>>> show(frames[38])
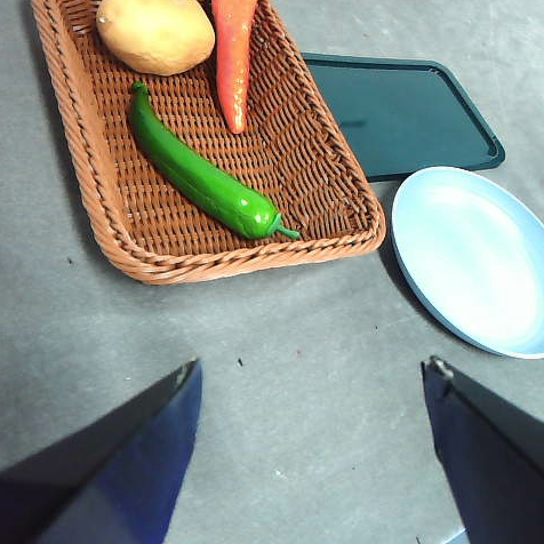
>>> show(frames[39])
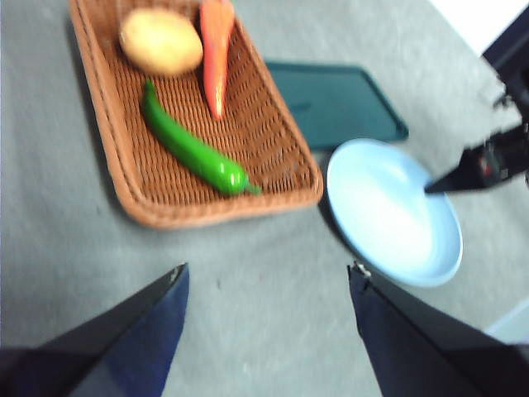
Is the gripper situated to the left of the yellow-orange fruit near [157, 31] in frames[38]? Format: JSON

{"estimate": false}

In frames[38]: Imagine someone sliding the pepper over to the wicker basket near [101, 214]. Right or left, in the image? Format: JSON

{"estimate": "left"}

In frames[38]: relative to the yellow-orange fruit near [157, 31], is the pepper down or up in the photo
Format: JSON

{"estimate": "down"}

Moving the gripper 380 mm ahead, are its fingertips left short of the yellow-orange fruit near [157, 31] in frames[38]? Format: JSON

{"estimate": false}

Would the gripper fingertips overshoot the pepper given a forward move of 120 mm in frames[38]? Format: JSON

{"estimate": false}

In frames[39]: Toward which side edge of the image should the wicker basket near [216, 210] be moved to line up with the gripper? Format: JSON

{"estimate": "right"}

